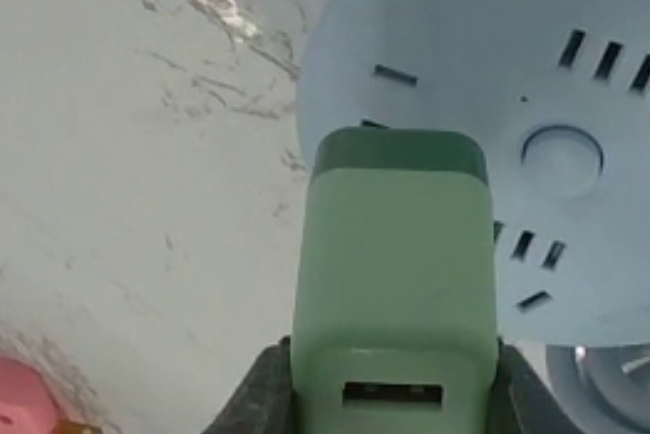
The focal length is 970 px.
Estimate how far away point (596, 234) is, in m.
0.179
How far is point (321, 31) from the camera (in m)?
0.167
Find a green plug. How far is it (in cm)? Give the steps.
Pixel: (395, 311)
Edges: (293, 324), (494, 324)
Span in pixels = 494 - 293 = 201 px
True span ≈ 2.6 cm
Depth = focal length · true span / span in pixels = 970 · 2.6 / 201 = 12.5 cm
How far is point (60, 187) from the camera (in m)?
0.254
